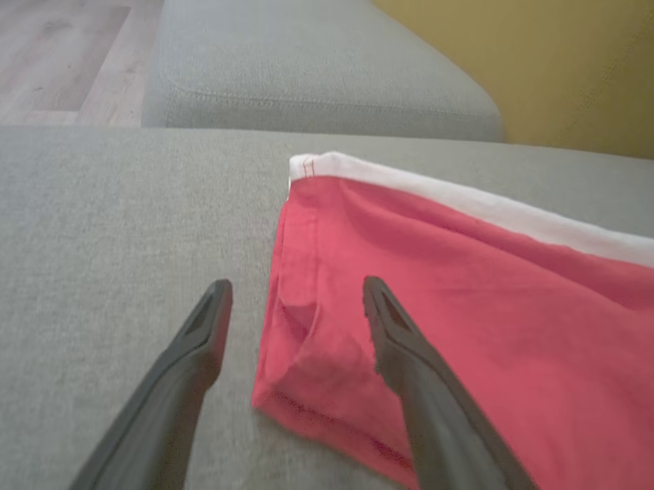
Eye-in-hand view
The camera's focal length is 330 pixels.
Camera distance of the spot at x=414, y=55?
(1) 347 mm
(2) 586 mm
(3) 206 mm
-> (2) 586 mm
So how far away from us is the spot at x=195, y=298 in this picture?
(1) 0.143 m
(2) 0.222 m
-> (1) 0.143 m
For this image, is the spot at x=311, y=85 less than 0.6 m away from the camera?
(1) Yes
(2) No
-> (1) Yes
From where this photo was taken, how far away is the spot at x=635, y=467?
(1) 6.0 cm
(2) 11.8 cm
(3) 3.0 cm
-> (2) 11.8 cm
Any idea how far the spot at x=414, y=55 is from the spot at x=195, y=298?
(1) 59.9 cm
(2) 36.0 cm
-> (1) 59.9 cm
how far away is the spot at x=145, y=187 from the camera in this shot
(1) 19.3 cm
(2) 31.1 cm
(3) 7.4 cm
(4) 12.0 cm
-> (1) 19.3 cm
